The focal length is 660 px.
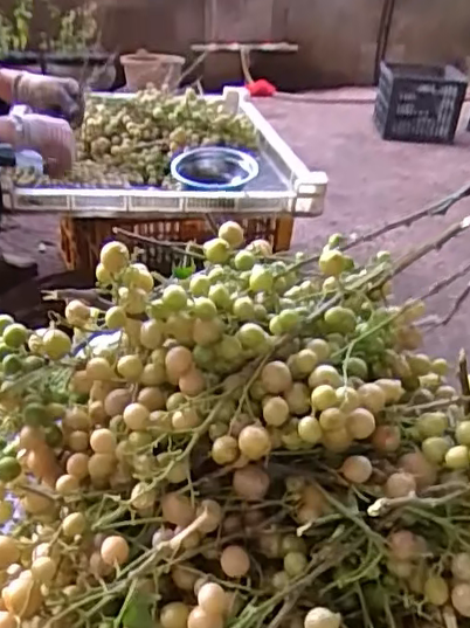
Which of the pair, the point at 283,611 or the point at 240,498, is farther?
the point at 240,498

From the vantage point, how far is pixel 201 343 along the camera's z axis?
402 mm

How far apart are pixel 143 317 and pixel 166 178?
0.928 meters

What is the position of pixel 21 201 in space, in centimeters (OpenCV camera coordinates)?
(-38.2, -20.0, 117.8)

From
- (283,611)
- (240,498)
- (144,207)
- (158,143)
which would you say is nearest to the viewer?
(283,611)

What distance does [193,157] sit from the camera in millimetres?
1359

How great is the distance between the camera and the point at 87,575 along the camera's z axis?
1.238 feet

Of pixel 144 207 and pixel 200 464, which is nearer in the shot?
pixel 200 464

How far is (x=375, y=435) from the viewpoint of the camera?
413mm

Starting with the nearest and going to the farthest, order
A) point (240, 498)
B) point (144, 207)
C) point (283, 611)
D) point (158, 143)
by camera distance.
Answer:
point (283, 611) → point (240, 498) → point (144, 207) → point (158, 143)

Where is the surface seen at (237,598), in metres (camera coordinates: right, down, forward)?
(0.002, 0.162, 0.368)

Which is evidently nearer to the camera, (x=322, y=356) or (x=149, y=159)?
(x=322, y=356)

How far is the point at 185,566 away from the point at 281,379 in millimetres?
125

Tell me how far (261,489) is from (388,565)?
0.275ft

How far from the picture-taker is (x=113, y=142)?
5.007 feet

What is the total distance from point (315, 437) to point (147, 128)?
1167mm

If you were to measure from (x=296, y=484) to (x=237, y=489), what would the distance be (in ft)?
0.120

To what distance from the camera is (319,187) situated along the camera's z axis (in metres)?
1.199

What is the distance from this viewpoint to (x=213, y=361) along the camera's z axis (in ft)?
1.338

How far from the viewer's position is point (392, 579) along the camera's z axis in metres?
0.384

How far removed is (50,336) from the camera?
40.3 centimetres

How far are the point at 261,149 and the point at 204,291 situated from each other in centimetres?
116.3

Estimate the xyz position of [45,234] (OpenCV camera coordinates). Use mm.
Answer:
(-601, -250, 2081)
